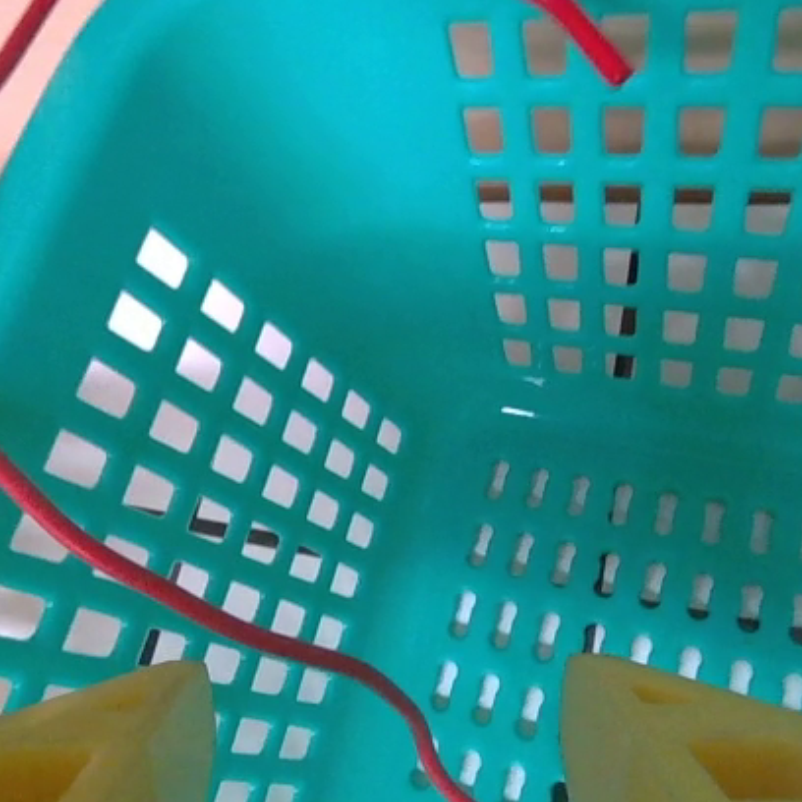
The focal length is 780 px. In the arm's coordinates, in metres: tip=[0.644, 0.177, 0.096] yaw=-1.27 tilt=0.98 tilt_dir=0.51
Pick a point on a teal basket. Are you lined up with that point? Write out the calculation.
Teal basket: at (476, 364)
Where the gripper would land if lowered straight down: (490, 744)
Error right in the picture: about 0.006 m
Error up in the picture: about 0.074 m
Picture right, in the arm's axes = (cos(yaw), sin(yaw)) = (cos(-1.27), sin(-1.27)) = (0.296, -0.955)
Picture up, in the arm's axes = (-sin(yaw), cos(yaw)) = (0.955, 0.296)
Move = error right * picture right + error up * picture up = 0.006 * (0.296, -0.955) + 0.074 * (0.955, 0.296) = (0.072, 0.016) m
New position = tip + move = (0.644, 0.177) + (0.072, 0.016) = (0.716, 0.193) m
Length of the move = sqrt(0.072^2 + 0.016^2) = 0.074 m
Lined up (within 0.02 m)? 0.074 >= 0.02, so no
